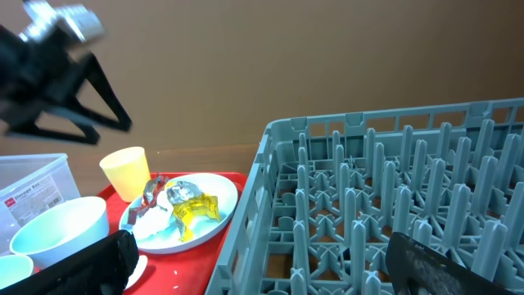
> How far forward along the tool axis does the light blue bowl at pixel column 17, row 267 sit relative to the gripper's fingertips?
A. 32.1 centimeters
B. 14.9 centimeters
B
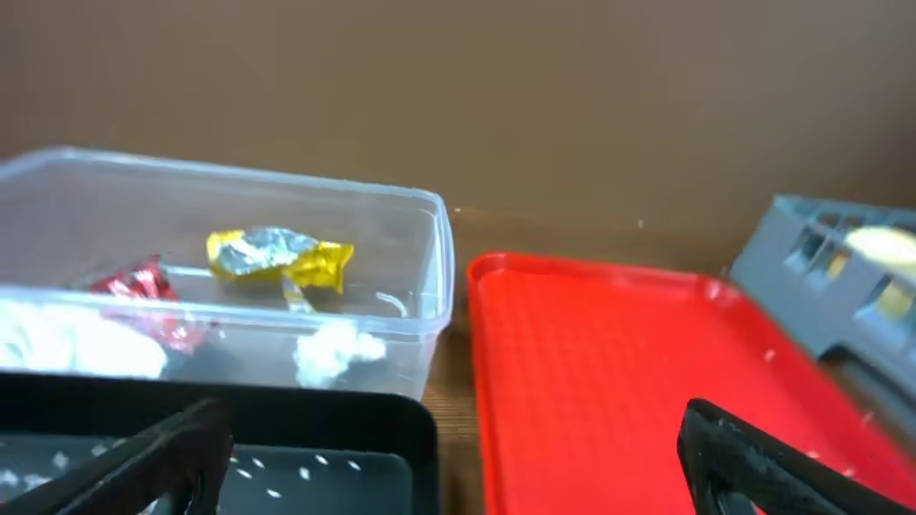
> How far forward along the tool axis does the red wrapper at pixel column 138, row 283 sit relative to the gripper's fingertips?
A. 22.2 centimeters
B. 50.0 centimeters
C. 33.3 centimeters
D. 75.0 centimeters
A
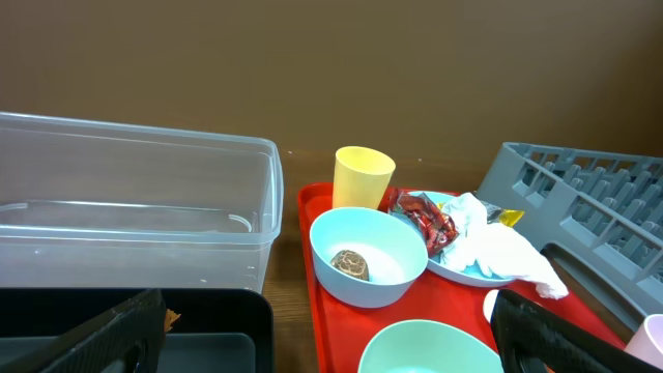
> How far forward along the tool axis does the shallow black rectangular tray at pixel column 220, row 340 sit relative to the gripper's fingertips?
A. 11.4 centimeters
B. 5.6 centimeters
A
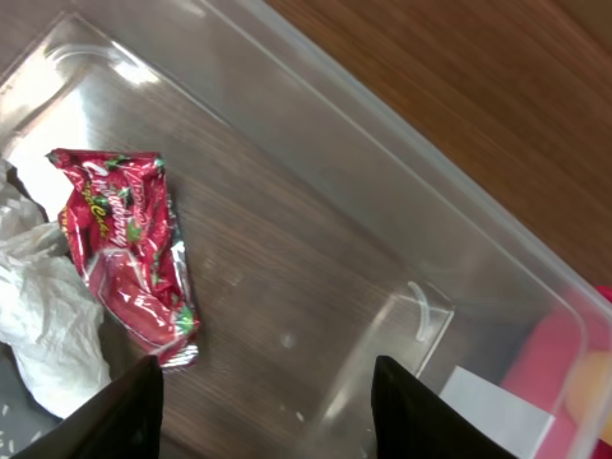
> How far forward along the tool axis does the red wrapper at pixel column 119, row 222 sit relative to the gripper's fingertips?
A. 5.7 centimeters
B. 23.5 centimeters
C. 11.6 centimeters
C
